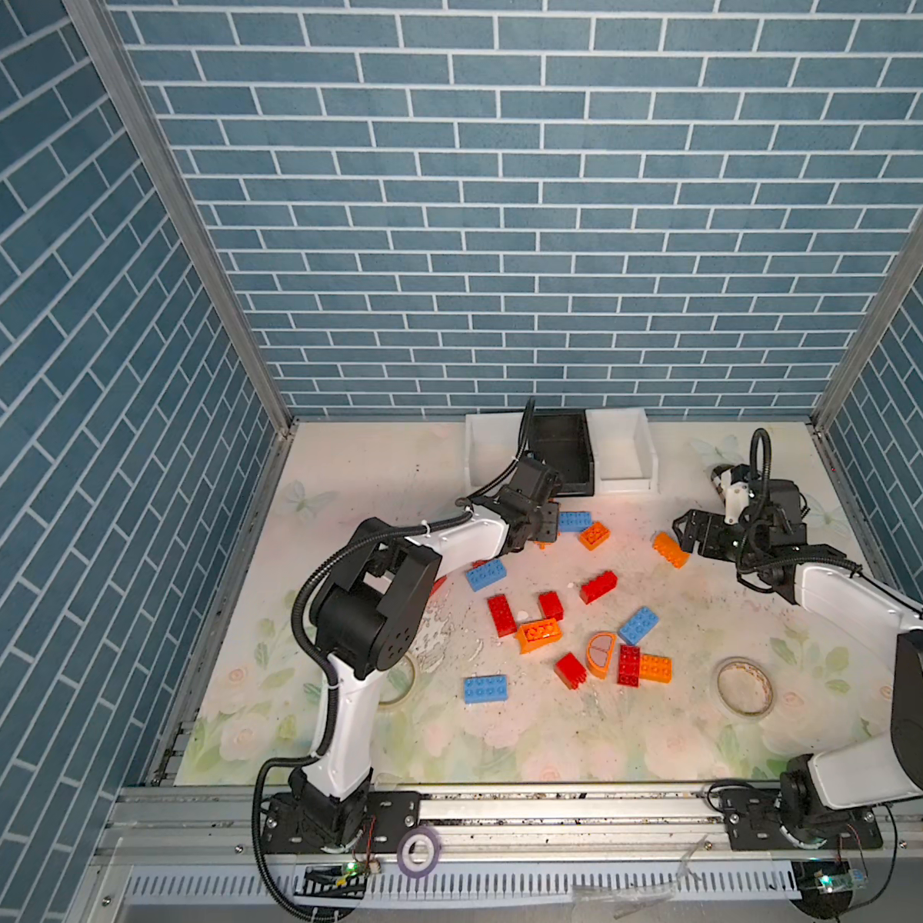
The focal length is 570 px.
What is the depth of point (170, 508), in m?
0.88
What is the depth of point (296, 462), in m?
1.16
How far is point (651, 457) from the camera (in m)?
1.08
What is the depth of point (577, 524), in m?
1.04
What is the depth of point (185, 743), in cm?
82.3
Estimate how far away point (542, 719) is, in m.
0.84
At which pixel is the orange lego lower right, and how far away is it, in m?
(658, 668), 0.870 m
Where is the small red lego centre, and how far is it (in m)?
(549, 604), 0.934 m
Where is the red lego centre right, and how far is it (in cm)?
(601, 586), 96.3 cm
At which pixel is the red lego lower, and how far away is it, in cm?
(572, 672), 86.6 cm
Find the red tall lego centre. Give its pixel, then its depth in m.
(501, 613), 0.929 m
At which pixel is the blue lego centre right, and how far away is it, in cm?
(644, 619), 92.8 cm
